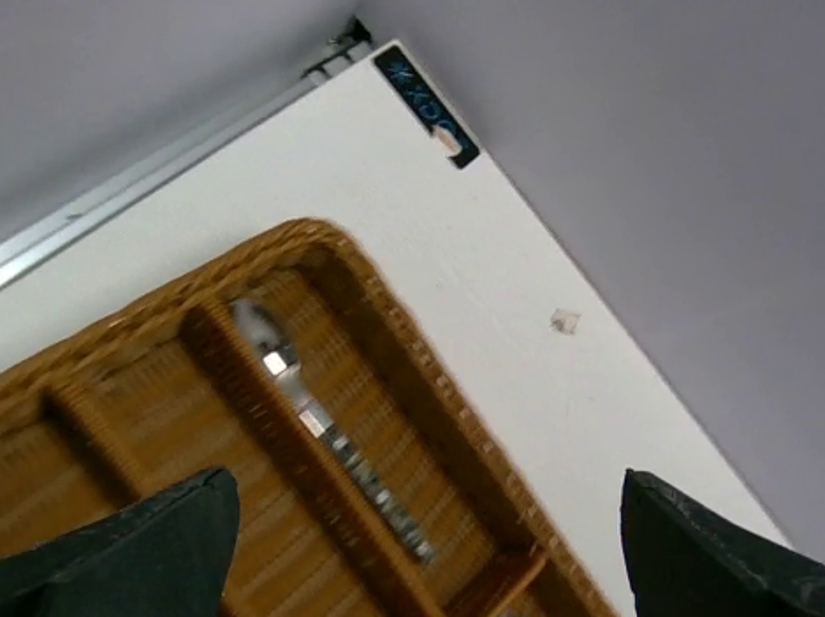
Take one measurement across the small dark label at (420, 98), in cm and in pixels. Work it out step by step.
Physical size ≈ 11.0 cm
Opposite edges: (384, 51), (470, 162)
Size in pixels = √((470 − 384)² + (162 − 51)²) = 140 px
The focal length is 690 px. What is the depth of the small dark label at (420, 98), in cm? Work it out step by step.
Distance from the camera = focal length × physical size ÷ size in pixels = 690 × 11.0 ÷ 140 = 54.2 cm
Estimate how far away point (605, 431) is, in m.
0.59
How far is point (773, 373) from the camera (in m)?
0.57
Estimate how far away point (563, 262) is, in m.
0.60
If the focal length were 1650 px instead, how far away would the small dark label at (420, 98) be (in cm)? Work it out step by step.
Distance from the camera = focal length × physical size ÷ size in pixels = 1650 × 11.0 ÷ 140 = 129.6 cm
